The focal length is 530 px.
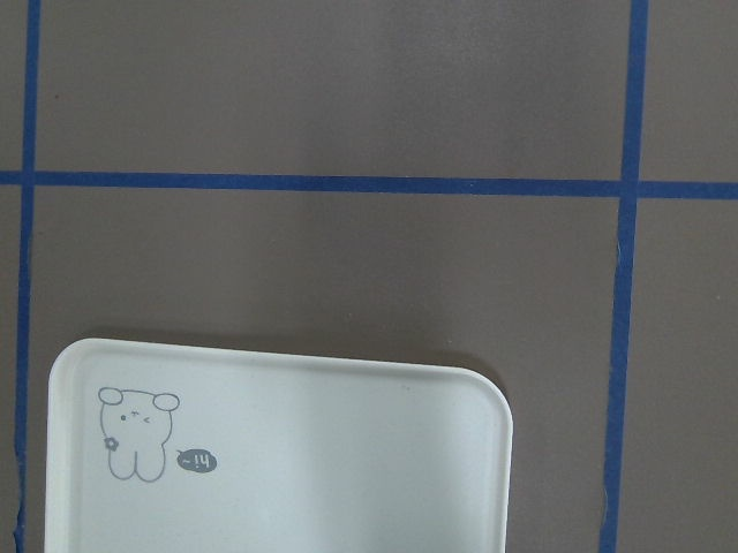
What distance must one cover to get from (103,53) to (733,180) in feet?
1.362

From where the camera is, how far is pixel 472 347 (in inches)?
13.29

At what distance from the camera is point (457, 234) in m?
0.337

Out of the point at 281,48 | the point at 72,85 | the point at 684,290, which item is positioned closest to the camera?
the point at 684,290

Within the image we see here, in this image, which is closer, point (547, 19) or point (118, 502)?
point (547, 19)

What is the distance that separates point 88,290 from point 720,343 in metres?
0.413

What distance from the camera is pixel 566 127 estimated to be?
325 millimetres

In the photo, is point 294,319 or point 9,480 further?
point 9,480

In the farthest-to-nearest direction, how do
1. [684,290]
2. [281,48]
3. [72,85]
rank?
[72,85], [281,48], [684,290]

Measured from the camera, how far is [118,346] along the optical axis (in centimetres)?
36.7

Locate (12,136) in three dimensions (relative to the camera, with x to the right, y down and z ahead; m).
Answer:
(-0.257, -0.099, 0.381)

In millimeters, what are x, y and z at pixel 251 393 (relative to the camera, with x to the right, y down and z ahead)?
(-79, 80, 356)

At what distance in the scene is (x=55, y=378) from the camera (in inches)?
14.45

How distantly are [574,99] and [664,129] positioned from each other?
55 mm

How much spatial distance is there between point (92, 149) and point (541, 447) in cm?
36.2

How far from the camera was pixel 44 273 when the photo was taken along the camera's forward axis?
38.0cm

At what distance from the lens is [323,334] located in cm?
35.2

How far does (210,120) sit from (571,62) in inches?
9.21

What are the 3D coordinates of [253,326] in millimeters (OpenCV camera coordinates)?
(-78, 35, 358)

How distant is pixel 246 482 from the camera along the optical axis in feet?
1.178

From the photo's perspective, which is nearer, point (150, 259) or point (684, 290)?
point (684, 290)

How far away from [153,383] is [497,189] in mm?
264

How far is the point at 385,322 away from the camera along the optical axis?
345mm
